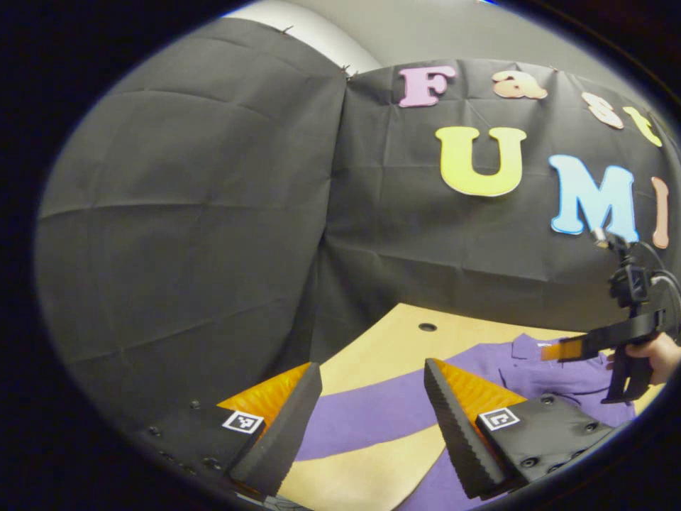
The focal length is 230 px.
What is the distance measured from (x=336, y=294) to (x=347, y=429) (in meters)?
0.843

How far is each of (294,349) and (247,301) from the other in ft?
1.374

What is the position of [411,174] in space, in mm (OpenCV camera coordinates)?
(291, -398, 878)

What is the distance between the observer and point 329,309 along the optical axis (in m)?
1.120

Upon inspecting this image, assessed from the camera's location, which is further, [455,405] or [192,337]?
[192,337]

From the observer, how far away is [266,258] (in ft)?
2.819

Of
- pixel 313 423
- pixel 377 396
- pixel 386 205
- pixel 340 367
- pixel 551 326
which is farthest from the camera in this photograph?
pixel 386 205

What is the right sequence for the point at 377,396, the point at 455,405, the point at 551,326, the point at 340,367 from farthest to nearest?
the point at 551,326, the point at 340,367, the point at 377,396, the point at 455,405

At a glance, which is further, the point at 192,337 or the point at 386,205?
the point at 386,205

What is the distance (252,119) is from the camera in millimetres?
687

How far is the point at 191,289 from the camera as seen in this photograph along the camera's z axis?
580 millimetres

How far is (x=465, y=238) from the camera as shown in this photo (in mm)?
743

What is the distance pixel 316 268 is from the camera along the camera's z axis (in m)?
1.130

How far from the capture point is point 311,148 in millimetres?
986

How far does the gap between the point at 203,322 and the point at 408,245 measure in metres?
0.821

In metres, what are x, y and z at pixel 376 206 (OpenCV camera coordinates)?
(0.155, -0.245, 0.972)

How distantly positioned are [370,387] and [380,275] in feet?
2.070

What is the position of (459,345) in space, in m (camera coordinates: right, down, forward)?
(0.329, 0.293, 0.530)

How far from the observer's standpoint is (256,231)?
0.811 metres

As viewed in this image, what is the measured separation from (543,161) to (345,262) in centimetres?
100.5

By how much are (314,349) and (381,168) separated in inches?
44.45

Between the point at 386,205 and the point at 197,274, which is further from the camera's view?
the point at 386,205

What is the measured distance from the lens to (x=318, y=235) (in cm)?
112.3
